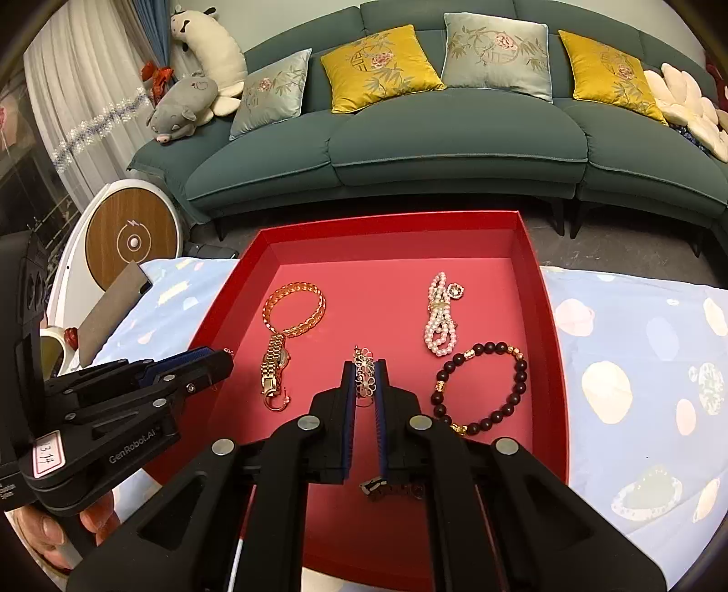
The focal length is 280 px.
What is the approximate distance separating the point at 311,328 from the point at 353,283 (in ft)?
0.182

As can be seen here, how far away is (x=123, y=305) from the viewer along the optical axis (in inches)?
13.44

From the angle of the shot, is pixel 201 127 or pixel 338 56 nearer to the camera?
pixel 338 56

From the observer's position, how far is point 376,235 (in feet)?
0.787

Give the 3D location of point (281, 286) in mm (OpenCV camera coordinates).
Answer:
(-82, -9, 270)

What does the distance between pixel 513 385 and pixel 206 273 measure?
0.363 meters

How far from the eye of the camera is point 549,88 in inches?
23.88

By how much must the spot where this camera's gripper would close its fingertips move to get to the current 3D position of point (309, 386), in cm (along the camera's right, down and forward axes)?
(-4.1, 3.0, 6.4)

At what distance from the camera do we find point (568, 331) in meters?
0.164

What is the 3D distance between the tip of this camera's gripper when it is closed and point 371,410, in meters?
0.057

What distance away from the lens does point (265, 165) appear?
781 mm

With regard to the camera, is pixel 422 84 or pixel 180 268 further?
pixel 422 84

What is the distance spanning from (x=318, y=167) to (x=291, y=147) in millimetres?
123

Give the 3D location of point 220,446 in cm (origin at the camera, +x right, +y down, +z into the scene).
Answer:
(-4.2, 4.4, 6.5)

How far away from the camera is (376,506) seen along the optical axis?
0.418ft

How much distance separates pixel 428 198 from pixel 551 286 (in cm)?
90.1

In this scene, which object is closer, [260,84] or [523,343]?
[523,343]

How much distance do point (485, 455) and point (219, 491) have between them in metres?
0.072

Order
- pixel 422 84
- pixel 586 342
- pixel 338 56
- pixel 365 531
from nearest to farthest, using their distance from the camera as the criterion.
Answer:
pixel 365 531 → pixel 586 342 → pixel 422 84 → pixel 338 56

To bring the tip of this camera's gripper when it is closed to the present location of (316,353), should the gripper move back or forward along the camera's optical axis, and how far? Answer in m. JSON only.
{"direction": "forward", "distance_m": 0.082}

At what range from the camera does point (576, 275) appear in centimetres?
19.2

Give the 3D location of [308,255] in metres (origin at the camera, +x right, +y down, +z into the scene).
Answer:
(-0.056, -0.040, 0.275)

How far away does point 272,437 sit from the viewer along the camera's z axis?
7.1 centimetres

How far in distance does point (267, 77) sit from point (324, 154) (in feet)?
2.256

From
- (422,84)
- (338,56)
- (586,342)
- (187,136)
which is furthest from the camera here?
(187,136)

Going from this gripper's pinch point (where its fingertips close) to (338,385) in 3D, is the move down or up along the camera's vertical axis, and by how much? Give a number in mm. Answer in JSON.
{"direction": "down", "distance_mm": 27}

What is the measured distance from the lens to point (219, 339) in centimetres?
21.0
